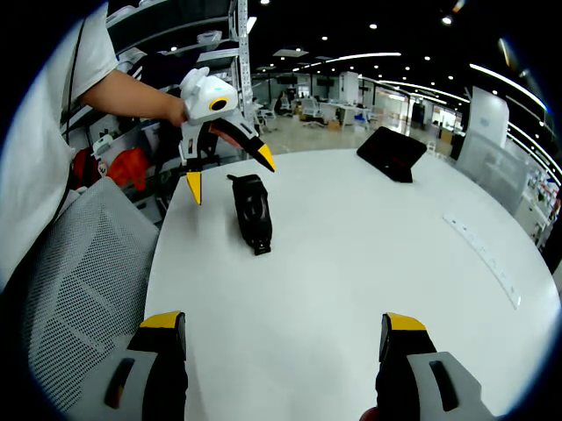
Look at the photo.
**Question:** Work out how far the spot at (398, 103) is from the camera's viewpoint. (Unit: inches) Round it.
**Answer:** Approx. 153in

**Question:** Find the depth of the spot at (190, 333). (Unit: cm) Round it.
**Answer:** Approx. 16cm

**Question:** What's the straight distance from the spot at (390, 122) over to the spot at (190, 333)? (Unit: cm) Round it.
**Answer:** Approx. 560cm

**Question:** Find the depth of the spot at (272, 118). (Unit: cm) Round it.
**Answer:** Approx. 433cm

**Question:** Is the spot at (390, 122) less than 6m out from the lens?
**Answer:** Yep

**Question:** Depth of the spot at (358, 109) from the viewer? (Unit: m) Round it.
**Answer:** Approx. 3.65m

